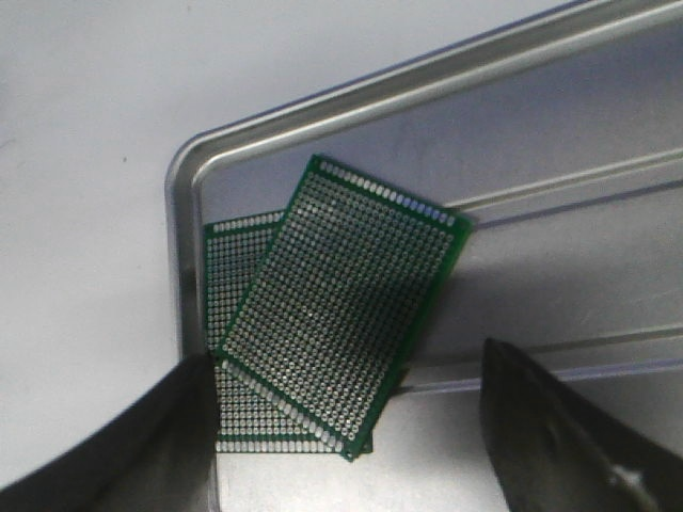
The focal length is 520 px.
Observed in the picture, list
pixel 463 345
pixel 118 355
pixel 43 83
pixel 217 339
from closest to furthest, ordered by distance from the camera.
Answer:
pixel 463 345
pixel 217 339
pixel 118 355
pixel 43 83

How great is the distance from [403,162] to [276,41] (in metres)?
0.077

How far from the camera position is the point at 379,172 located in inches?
6.97

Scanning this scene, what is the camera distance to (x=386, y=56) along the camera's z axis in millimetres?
186

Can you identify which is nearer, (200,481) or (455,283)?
(200,481)

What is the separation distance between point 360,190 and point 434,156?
0.089ft

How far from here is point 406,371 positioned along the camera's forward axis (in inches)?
6.36

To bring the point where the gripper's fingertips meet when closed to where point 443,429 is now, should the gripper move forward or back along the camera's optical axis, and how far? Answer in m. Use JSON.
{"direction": "forward", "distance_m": 0.038}

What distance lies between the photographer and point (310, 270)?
180 millimetres

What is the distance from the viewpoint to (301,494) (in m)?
0.168

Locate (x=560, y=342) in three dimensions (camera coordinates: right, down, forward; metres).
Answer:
(0.062, 0.027, 0.146)

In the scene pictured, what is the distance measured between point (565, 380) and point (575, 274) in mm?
29

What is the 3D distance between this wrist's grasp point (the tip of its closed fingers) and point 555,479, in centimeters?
4.7

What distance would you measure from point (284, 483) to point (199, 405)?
8.4 cm

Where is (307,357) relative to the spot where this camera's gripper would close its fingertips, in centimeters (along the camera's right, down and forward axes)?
(-1.3, 0.6, 5.8)

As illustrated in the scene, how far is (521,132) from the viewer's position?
0.161 meters

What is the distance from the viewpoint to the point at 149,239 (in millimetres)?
216

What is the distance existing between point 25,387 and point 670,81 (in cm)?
26.4

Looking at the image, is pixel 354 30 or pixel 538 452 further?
pixel 354 30

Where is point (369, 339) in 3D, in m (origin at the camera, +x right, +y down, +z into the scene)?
(0.010, 0.031, 0.167)

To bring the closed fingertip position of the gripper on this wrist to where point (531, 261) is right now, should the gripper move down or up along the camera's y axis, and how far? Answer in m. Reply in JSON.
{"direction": "up", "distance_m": 0.027}

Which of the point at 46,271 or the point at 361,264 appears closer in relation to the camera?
the point at 361,264

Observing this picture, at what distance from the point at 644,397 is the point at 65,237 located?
0.227m

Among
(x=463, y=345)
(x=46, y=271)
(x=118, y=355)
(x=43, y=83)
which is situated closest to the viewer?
(x=463, y=345)

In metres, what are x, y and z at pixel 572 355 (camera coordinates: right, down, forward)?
(0.064, 0.031, 0.145)

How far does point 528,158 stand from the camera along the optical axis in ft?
0.520

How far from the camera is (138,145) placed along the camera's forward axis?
228 millimetres
